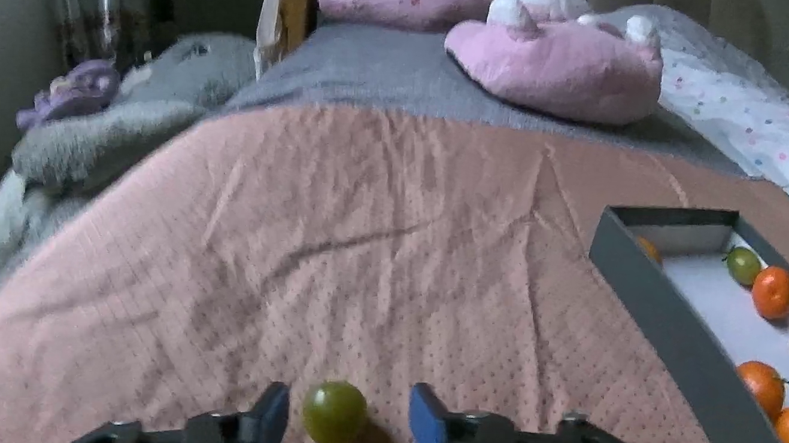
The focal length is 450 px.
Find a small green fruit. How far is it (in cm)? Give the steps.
Position in the image: (334, 416)
Opposite edges: (311, 438), (362, 394)
Span in pixels = √((362 − 311)² + (438 − 394)²) = 67 px
True span ≈ 2.8 cm
Distance from the camera = focal length × true span ÷ span in pixels = 450 × 2.8 ÷ 67 = 18.8 cm
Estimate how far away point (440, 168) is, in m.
0.367
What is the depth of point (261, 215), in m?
0.297
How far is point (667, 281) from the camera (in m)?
0.208
